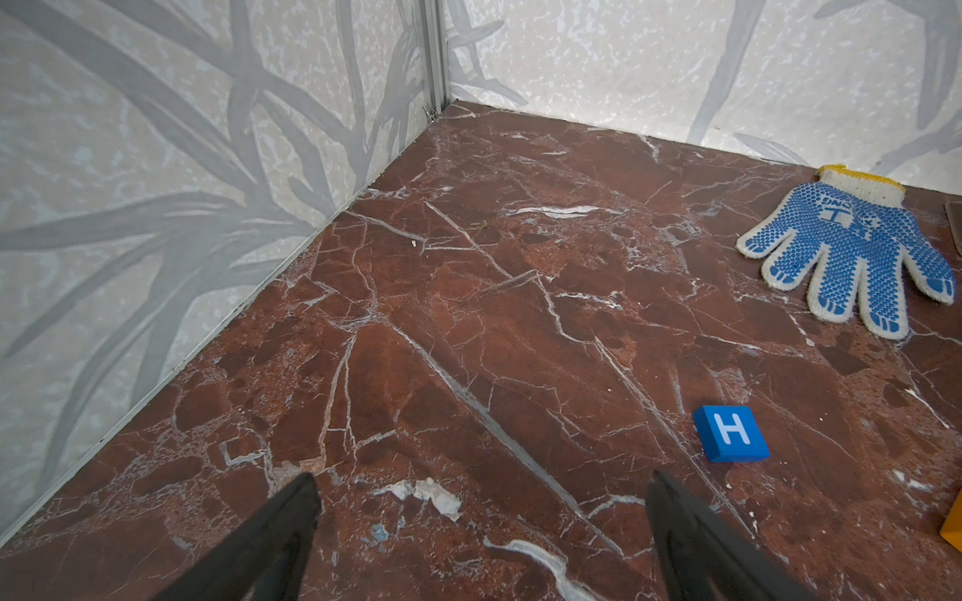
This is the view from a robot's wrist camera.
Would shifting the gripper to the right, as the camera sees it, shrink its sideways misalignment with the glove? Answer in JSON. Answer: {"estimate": "yes"}
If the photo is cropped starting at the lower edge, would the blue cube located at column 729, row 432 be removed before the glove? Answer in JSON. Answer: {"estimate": "yes"}
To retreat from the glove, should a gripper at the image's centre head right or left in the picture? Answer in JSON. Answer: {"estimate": "left"}
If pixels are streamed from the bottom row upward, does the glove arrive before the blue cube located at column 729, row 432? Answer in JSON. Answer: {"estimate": "no"}
